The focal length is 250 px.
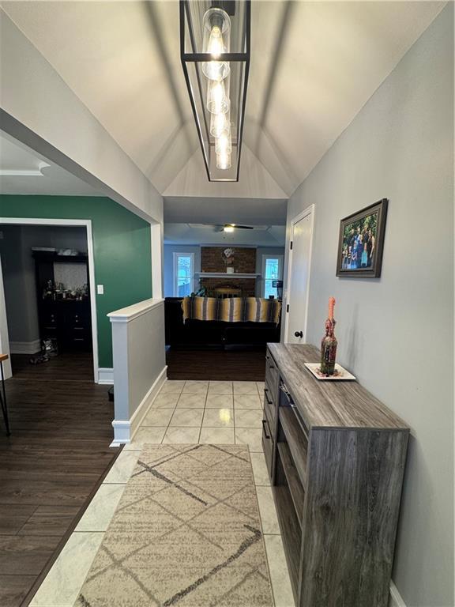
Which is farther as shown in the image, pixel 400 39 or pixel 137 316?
pixel 137 316

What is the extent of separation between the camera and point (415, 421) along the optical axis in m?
0.93

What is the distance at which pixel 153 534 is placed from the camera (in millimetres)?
1391

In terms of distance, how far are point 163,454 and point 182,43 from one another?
243 cm

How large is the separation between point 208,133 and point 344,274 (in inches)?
49.9

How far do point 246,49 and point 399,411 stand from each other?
1.47 m

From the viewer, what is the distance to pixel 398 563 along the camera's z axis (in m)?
1.02

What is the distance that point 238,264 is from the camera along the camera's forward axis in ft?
28.8

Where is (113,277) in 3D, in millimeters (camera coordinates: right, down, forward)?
(-1518, -352, 3365)

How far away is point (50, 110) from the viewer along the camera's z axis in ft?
3.80

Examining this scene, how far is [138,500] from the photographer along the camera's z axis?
5.23ft

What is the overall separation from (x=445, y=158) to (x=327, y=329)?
82 cm

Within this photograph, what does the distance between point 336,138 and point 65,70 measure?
1552 millimetres

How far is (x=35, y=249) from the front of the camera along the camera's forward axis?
14.2ft

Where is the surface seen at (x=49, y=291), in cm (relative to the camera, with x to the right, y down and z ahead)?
(-311, -21, 442)

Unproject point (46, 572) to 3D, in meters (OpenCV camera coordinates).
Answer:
(-0.88, 1.31, 1.23)

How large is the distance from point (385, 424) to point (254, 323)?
3756mm

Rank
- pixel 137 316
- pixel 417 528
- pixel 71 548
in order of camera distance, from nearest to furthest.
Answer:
pixel 417 528
pixel 71 548
pixel 137 316

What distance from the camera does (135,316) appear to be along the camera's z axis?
2.27 meters

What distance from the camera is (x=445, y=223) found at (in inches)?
32.1

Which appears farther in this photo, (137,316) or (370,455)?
(137,316)

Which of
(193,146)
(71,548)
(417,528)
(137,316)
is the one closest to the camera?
(417,528)

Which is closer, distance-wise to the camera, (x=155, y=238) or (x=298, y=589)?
(x=298, y=589)
